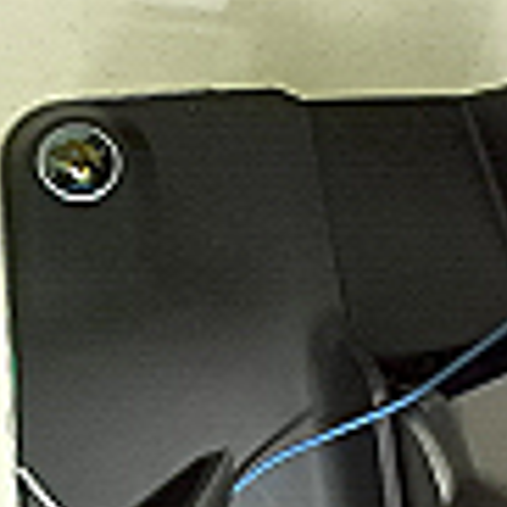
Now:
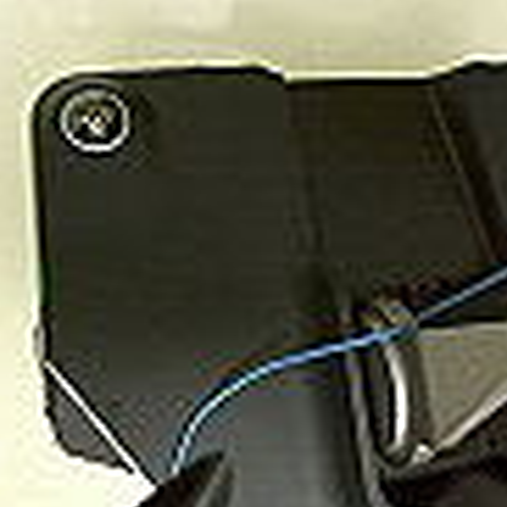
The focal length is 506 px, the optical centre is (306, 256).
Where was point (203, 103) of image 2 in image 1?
[209, 136]
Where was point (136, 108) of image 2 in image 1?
[128, 143]
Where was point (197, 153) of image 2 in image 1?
[202, 198]
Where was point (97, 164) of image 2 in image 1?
[81, 215]
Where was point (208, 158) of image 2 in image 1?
[215, 205]
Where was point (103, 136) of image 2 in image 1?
[87, 185]
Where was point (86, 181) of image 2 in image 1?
[67, 234]
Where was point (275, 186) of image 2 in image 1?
[294, 239]
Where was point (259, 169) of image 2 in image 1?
[275, 219]
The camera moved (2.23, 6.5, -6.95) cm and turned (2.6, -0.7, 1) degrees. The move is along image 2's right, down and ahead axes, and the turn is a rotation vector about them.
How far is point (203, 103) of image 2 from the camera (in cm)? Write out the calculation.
Same point in image 1: (209, 136)
Lens distortion: small
Corrected for the turn = (209, 136) rotated by (-2.6, 0.7, -1) degrees = (214, 162)
Disparity in y = 162 - 103 = 59 px
Pixels from centre = 162 - 256 = -94 px
Depth = (focal length × move down - pixels from centre × move ahead) / disparity = (506 × 6.5 - (-94) × (-6.95)) / 59 = (3289 - 653.3) / 59 = 2635.7 / 59 = 44.7 cm
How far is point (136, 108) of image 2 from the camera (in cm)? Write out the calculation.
Same point in image 1: (128, 143)
Lens distortion: small
Corrected for the turn = (128, 143) rotated by (-2.6, 0.7, -1) degrees = (135, 170)
Disparity in y = 170 - 108 = 62 px
Pixels from centre = 170 - 256 = -86 px
Depth = (focal length × move down - pixels from centre × move ahead) / disparity = (506 × 6.5 - (-86) × (-6.95)) / 62 = (3289 - 597.7) / 62 = 2691.3 / 62 = 43.4 cm
